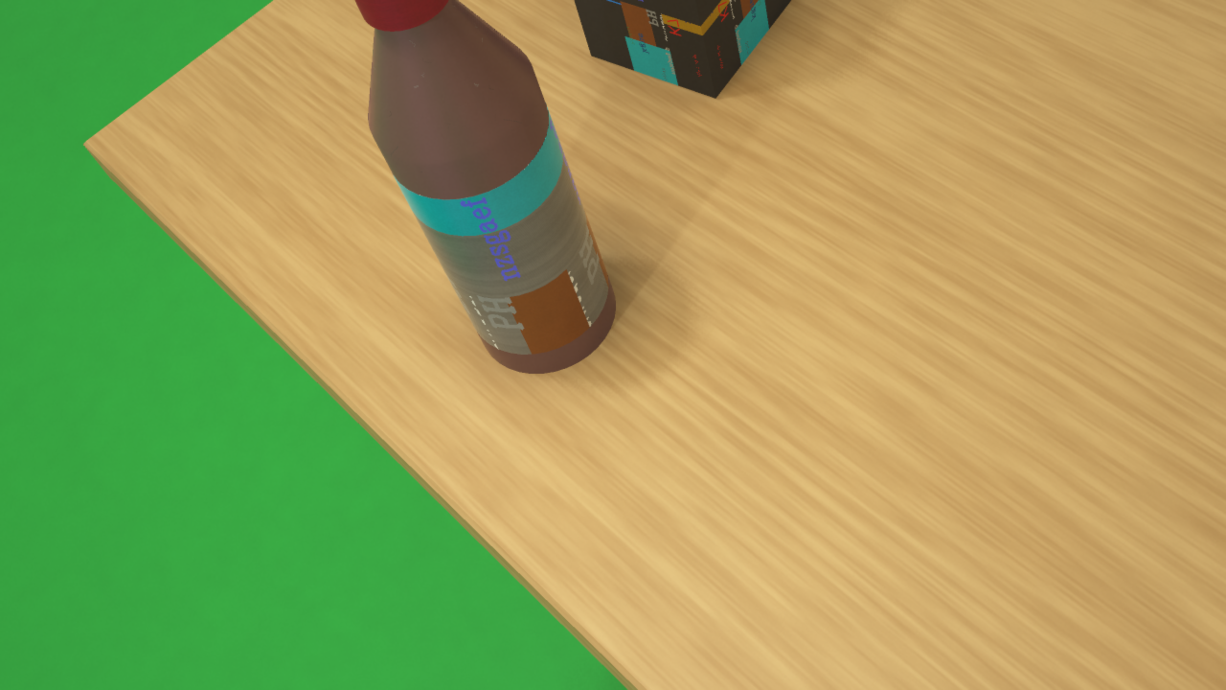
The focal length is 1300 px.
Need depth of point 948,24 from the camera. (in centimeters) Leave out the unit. 59.3
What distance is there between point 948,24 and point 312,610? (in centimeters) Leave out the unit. 119.4
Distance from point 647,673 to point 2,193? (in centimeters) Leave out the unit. 196.1
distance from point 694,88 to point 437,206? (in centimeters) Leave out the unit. 19.4
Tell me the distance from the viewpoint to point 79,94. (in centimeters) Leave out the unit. 220.2
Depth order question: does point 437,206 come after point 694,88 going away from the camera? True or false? False.
